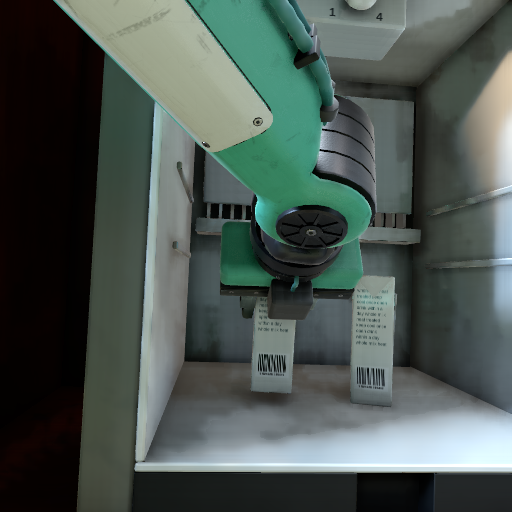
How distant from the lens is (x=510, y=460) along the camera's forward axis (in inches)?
11.63

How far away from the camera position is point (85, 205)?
0.672 meters

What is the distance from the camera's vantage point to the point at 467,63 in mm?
503

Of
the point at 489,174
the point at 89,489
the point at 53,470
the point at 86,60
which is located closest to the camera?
the point at 89,489

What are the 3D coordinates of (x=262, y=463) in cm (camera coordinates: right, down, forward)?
(0.4, 13.3, 27.5)

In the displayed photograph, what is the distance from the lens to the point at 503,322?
41.9cm

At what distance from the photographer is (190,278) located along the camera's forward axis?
592 mm

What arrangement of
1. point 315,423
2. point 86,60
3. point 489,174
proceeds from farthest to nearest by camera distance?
point 86,60, point 489,174, point 315,423

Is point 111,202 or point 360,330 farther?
point 360,330

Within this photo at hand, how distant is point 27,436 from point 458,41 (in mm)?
662

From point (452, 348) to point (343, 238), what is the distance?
1.125 feet

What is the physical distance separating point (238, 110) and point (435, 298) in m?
0.458

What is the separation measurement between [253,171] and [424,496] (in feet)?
0.829

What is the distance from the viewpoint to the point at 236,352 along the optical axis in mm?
593

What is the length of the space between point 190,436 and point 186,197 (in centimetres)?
27.3

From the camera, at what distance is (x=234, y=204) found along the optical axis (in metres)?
0.575

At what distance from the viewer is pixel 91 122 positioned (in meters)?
0.679

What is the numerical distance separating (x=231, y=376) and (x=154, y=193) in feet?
0.982

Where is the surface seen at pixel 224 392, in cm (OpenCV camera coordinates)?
(-3.2, 13.9, 43.8)

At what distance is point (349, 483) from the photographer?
0.279 metres

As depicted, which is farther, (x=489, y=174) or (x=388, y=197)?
(x=388, y=197)

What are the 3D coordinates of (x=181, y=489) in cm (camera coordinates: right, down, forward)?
(-4.7, 14.6, 26.9)

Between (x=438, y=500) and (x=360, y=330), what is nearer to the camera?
(x=438, y=500)
